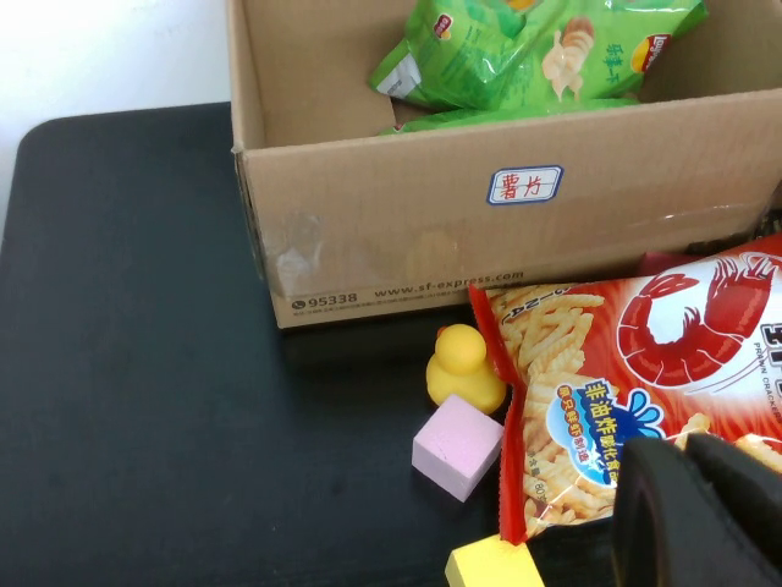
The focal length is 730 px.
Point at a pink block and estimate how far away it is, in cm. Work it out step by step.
Location: (457, 445)
Edge pixels: (432, 479), (480, 413)
Apparent span = sqrt((480 - 432)**2 + (479 - 413)**2) = 82 px
Actual span ~ 4.6 cm
Depth = focal length * actual span / apparent span = 730 * 4.6 / 82 = 41.0 cm
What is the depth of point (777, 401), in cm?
35.4
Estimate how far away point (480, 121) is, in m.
0.491
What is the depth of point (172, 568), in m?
0.391
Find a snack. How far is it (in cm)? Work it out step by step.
Location: (468, 54)
Edge pixels: (390, 55), (659, 55)
Apparent span = 659 - 390 = 269 px
Actual span ~ 19.0 cm
Depth = focal length * actual span / apparent span = 730 * 19.0 / 269 = 51.6 cm
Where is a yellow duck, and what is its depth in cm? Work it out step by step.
Location: (460, 369)
Edge pixels: (463, 397), (476, 330)
Apparent span = sqrt((476 - 463)**2 + (397 - 330)**2) = 68 px
Actual span ~ 4.0 cm
Depth = focal length * actual span / apparent span = 730 * 4.0 / 68 = 42.9 cm
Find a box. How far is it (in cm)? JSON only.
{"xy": [370, 225], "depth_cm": 40.2}
